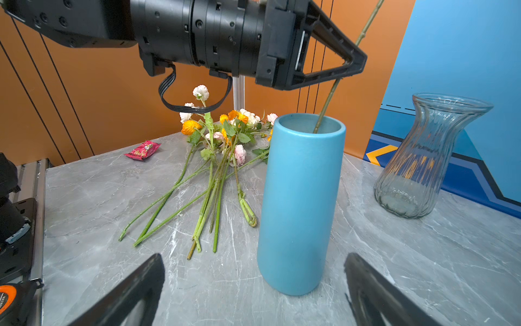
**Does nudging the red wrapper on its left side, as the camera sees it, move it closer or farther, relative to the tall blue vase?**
closer

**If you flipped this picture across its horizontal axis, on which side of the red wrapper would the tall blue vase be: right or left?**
right

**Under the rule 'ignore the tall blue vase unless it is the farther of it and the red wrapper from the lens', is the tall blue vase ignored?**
yes

